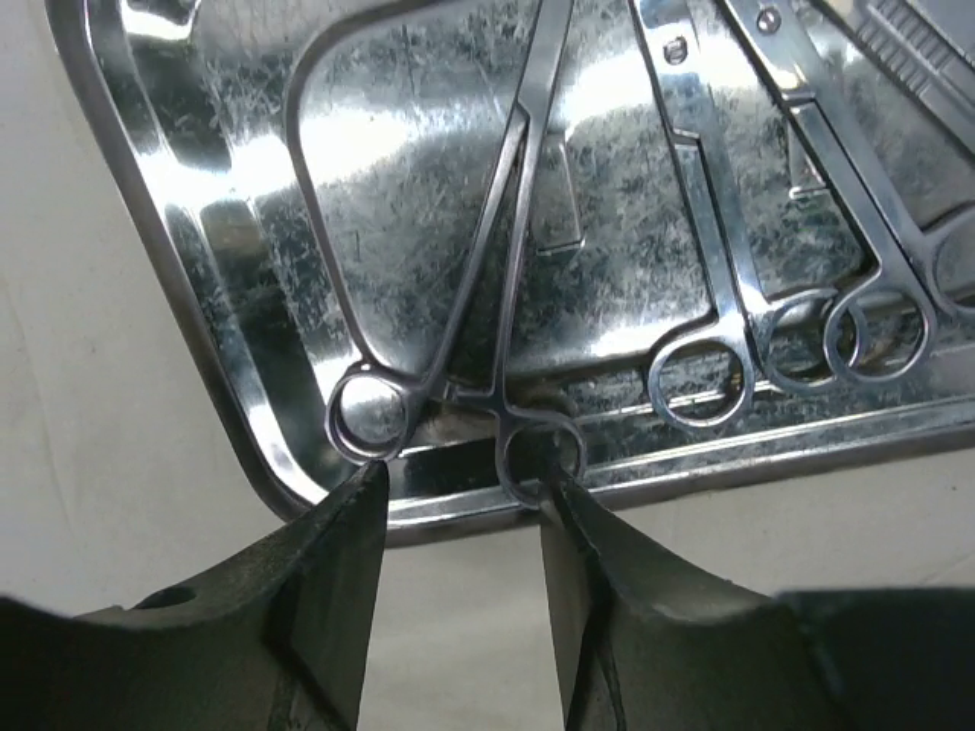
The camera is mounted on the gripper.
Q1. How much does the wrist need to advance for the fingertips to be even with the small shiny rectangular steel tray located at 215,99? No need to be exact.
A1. 5 cm

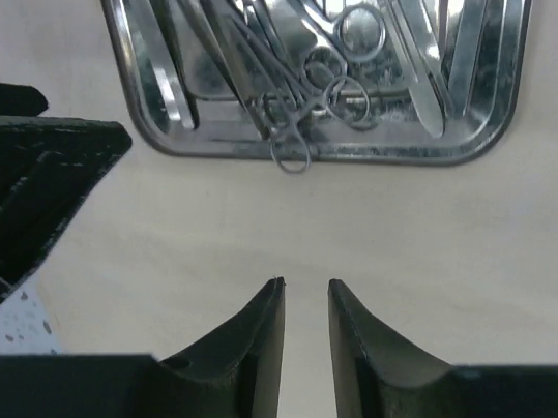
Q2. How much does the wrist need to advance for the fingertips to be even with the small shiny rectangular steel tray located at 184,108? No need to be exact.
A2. 17 cm

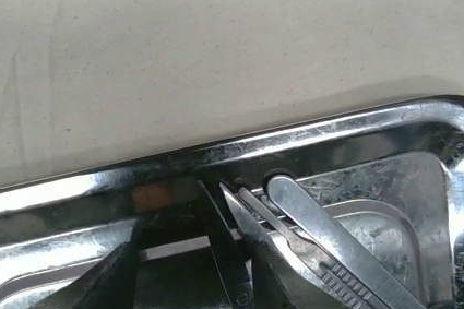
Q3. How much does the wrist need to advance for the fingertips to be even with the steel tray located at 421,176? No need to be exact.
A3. 2 cm

